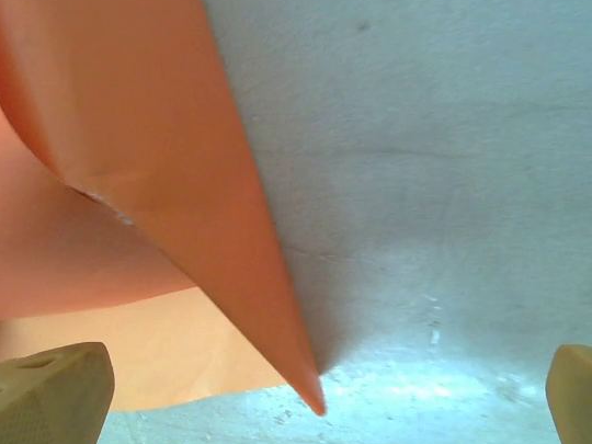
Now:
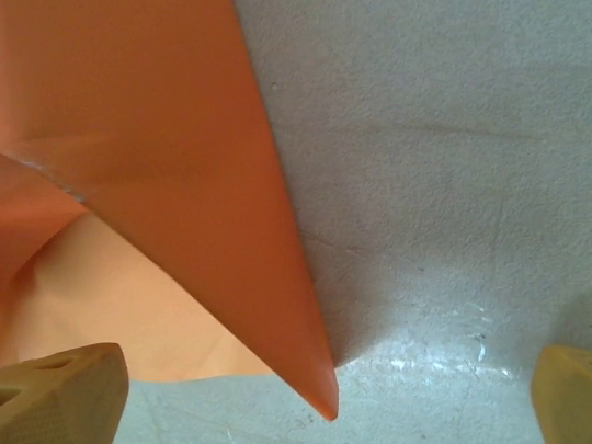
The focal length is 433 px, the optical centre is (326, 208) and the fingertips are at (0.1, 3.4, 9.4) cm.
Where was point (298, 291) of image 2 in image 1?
[278, 292]
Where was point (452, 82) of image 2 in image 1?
[402, 114]
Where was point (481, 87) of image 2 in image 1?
[425, 118]
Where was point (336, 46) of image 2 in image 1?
[307, 85]
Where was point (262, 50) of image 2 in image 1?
[243, 88]
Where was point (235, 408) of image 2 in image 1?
[215, 412]
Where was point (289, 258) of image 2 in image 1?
[270, 263]
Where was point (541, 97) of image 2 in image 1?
[470, 125]
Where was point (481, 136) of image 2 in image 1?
[426, 156]
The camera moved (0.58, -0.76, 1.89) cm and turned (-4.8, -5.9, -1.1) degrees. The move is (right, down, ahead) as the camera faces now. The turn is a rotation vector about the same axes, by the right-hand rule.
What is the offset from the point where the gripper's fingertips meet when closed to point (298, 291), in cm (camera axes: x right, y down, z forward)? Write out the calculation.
Match in image 1: (278, 292)
Lens distortion: small
With the camera's turn undone = (278, 292) rotated by (4.8, 5.9, 1.1) degrees = (322, 254)
Disparity in y = 254 - 291 = -37 px
Pixels from centre = 254 - 208 = 46 px
Depth = (focal length × move down - pixels from centre × move ahead) / disparity = (433 × (-0.76) - 46 × 1.89) / (-37) = (-329.08 - 86.94) / (-37) = -416.02 / (-37) = 11.2 cm
Right of the camera = (x - centre x) × depth / focal length = (298 - 326) × 11.2 / 433 = -0.7 cm
Down from the camera = (y - centre y) × depth / focal length = (291 - 208) × 11.2 / 433 = 2.1 cm
From the fingertips = (right, down, depth) - fingertips = (-0.7, 2.1, 11.2) - (0.1, 3.4, 9.4) = (-0.8, -1.3, 1.8) cm
Is that point where the fingertips would close? no
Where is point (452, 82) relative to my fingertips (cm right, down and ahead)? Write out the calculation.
Match in image 1: (402, 114)
Lens distortion: small
With the camera's turn undone = (402, 114) rotated by (4.8, 5.9, 1.1) degrees = (454, 74)
Disparity in y = 74 - 82 = -8 px, too small to triangulate
Depth by eye ≈ 9.6 cm
Right of the camera = (x - centre x) × depth / focal length = (452 - 326) × 9.6 / 433 = 2.8 cm
Down from the camera = (y - centre y) × depth / focal length = (82 - 208) × 9.6 / 433 = -2.8 cm
From the fingertips = (right, down, depth) - fingertips = (2.8, -2.8, 9.6) - (0.1, 3.4, 9.4) = (2.7, -6.2, 0.2) cm
Is that point where the fingertips would close? no
